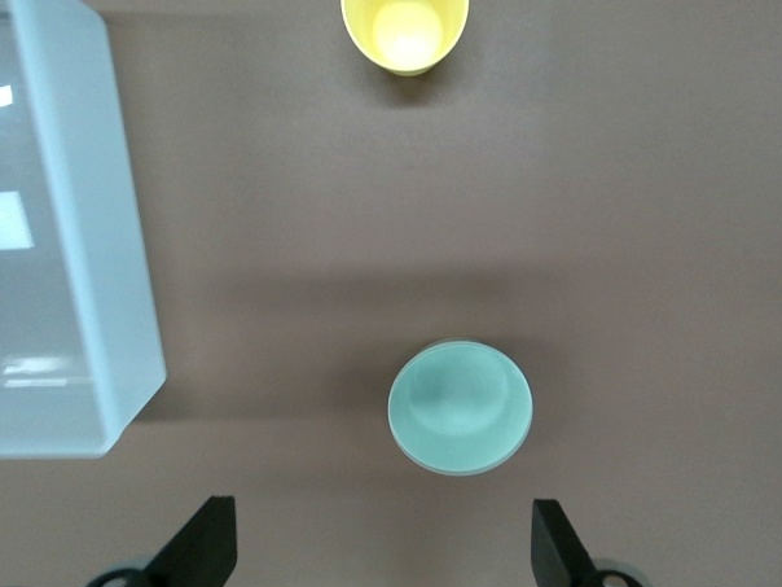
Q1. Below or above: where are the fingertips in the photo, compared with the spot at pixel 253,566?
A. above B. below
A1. A. above

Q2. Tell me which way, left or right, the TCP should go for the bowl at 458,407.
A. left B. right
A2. B. right

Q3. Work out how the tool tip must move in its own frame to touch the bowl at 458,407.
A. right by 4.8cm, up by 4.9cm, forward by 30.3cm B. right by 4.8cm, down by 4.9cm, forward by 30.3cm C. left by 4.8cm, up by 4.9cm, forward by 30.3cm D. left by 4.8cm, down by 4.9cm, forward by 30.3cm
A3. B. right by 4.8cm, down by 4.9cm, forward by 30.3cm

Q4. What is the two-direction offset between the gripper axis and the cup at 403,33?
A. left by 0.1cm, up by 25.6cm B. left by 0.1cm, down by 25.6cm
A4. A. left by 0.1cm, up by 25.6cm

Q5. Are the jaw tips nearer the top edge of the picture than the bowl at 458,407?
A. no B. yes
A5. A. no

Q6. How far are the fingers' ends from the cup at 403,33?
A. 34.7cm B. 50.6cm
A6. A. 34.7cm

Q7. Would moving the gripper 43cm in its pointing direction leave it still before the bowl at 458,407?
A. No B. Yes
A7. A. No

